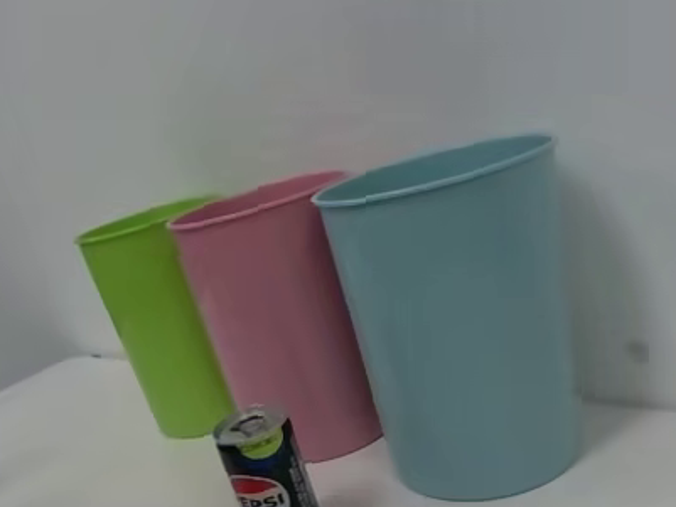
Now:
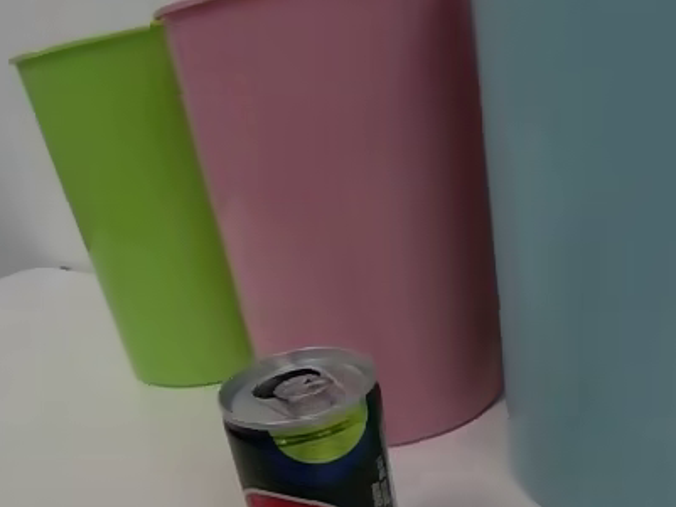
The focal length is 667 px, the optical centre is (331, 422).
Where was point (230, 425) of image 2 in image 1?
[219, 444]
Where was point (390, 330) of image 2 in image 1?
[313, 391]
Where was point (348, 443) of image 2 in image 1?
[274, 448]
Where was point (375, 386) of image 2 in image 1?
[287, 420]
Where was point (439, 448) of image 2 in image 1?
[352, 459]
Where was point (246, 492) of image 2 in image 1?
[230, 478]
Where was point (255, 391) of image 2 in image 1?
[230, 429]
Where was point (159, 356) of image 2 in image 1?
[176, 417]
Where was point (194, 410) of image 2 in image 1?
[202, 451]
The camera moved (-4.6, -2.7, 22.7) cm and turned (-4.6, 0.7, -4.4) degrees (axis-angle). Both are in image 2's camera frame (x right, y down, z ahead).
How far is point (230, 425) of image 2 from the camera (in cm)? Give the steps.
Same point in image 1: (219, 444)
Lens distortion: small
Without the rotation = (219, 444) rotated by (4.6, -0.7, 4.4) degrees = (211, 381)
Shift in y = 381 - 425 = -44 px
Pixels from centre = 381 - 422 = -41 px
Depth = (focal length · move down - pixels from centre · move ahead) / shift = (667 · (-2.7) - (-41) · 22.7) / (-44) = (-1800.9 - (-930.7)) / (-44) = -870.2 / (-44) = 19.8 cm
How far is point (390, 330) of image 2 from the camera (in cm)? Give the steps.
Same point in image 1: (313, 391)
Lens distortion: small
Without the rotation = (313, 391) rotated by (4.6, -0.7, 4.4) degrees = (309, 335)
Shift in x = 309 - 390 = -81 px
Pixels from centre = 309 - 331 = -22 px
Depth = (focal length · move right - pixels from centre · move ahead) / shift = (667 · (-4.6) - (-22) · 22.7) / (-81) = (-3068.2 - (-499.4)) / (-81) = -2568.8 / (-81) = 31.7 cm
